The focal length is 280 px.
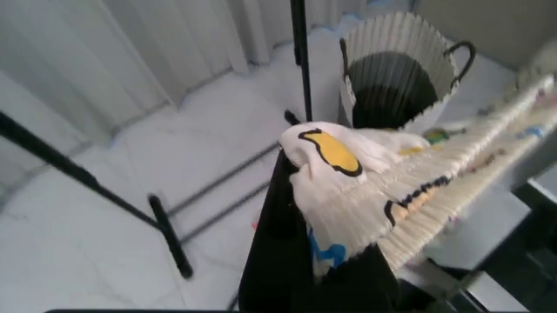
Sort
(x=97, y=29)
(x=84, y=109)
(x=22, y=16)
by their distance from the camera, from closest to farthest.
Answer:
(x=22, y=16) < (x=97, y=29) < (x=84, y=109)

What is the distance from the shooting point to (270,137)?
1.333 m

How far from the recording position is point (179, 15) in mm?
1244

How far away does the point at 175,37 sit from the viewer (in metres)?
1.306

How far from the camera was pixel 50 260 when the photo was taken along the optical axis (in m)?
1.137

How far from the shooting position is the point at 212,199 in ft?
3.925

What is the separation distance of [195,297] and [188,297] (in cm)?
2.6

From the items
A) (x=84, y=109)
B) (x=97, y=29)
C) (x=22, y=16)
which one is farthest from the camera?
(x=84, y=109)

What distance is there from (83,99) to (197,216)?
29.81 inches

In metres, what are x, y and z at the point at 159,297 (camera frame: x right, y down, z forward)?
(-0.420, 0.502, 1.012)

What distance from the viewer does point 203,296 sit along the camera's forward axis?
0.997m

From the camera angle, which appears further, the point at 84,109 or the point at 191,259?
the point at 84,109

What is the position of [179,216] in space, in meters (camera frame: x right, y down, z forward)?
(-0.402, 0.244, 1.174)

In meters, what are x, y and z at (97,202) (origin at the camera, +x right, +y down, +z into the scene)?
(-0.804, 0.197, 1.260)

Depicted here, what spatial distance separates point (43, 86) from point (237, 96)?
2.672 ft

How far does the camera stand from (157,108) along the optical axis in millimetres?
1513

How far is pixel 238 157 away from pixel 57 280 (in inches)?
33.70

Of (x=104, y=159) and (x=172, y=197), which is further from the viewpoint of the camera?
(x=104, y=159)

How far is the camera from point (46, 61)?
1092 millimetres

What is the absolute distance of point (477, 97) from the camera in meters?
1.291

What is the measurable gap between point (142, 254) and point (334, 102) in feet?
3.553

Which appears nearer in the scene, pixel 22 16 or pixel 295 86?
pixel 22 16

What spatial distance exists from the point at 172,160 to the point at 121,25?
592 millimetres
